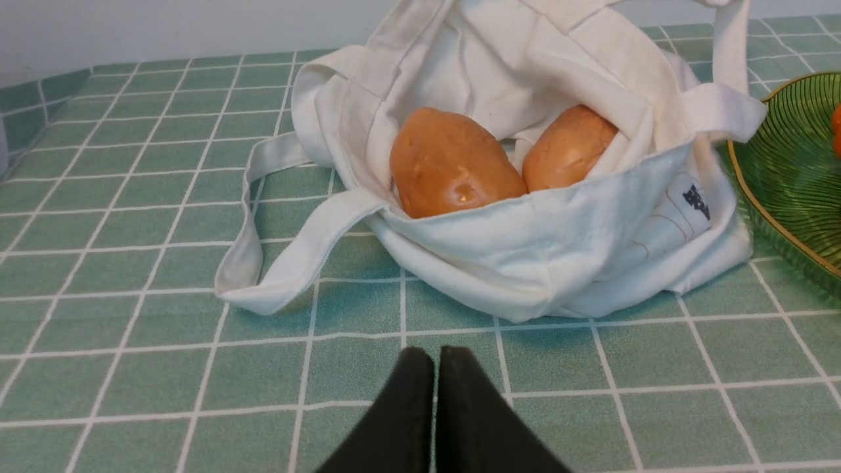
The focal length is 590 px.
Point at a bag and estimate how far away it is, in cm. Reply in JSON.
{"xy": [559, 249], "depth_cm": 26.9}
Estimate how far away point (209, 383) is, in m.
0.277
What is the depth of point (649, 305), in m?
0.303
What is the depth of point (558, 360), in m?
0.280
